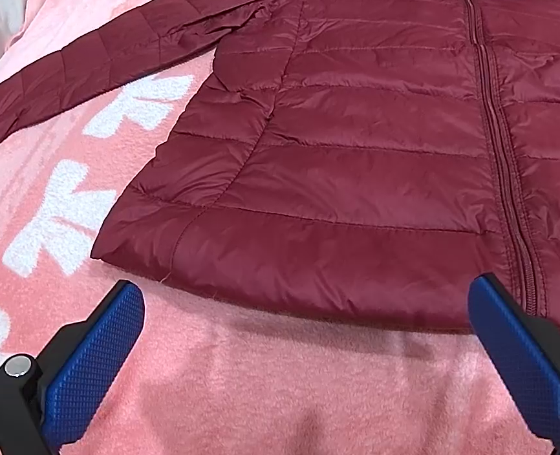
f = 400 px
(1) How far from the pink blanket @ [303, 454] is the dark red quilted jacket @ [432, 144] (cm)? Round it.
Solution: ~20 centimeters
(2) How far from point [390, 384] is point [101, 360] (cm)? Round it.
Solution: ~15 centimeters
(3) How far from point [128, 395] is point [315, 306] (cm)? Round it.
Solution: ~12 centimeters
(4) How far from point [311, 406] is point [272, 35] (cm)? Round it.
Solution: ~33 centimeters
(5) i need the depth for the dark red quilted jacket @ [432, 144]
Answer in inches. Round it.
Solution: ~10 inches
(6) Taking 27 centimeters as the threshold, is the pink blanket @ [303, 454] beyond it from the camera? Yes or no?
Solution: no
